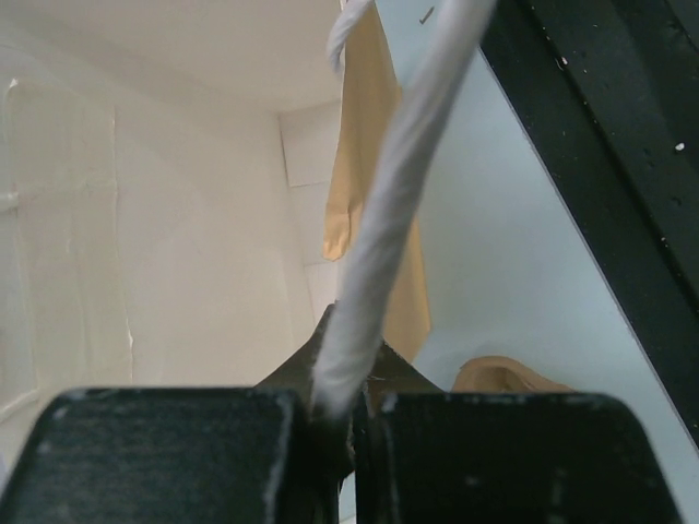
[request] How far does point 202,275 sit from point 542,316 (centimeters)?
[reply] approx 24.3cm
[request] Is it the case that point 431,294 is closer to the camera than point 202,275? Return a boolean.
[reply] False
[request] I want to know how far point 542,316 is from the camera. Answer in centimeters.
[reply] About 31.6cm from the camera.
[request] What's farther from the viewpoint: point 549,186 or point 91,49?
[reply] It's point 549,186.
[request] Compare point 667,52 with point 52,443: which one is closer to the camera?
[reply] point 52,443
